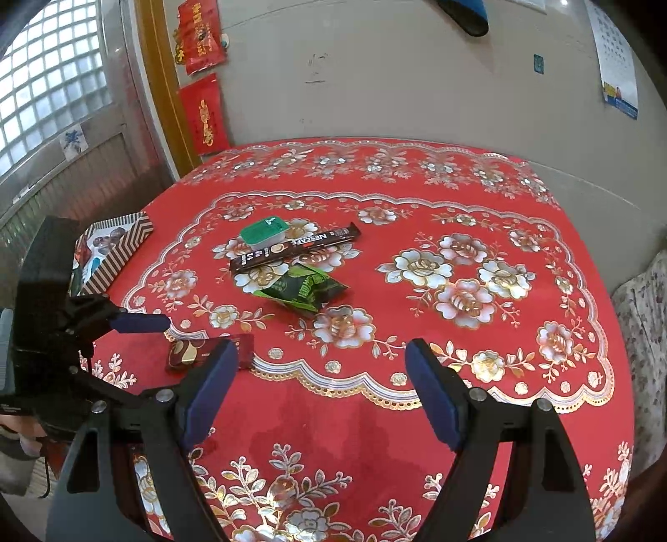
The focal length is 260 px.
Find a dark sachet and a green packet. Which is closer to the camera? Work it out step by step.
Dark sachet: pixel (286, 249), depth ≈ 27.1 cm
Green packet: pixel (304, 288), depth ≈ 20.1 cm
Depths: 20.1 < 27.1
Closer: green packet
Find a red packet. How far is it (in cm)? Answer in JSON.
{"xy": [200, 98], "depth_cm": 59.6}
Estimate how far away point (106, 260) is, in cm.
27.8
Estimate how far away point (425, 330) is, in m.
0.192
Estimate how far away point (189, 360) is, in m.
0.184
